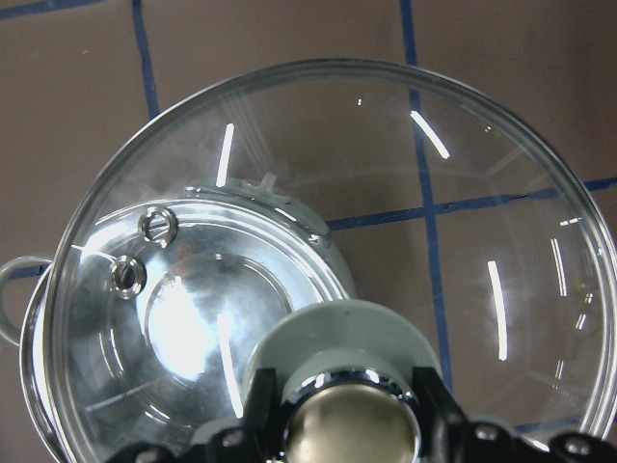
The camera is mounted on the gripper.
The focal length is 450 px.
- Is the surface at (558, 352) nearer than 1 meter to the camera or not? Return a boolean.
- True
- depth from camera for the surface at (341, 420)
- 0.123 meters.
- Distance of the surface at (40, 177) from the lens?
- 0.420 meters.
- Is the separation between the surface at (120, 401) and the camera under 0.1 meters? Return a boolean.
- False
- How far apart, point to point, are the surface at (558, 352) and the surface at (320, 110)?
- 0.322 meters.
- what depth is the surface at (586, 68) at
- 0.407 meters.
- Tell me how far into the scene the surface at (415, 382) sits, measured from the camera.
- 0.148 meters.
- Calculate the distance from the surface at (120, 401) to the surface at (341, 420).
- 0.134 meters.
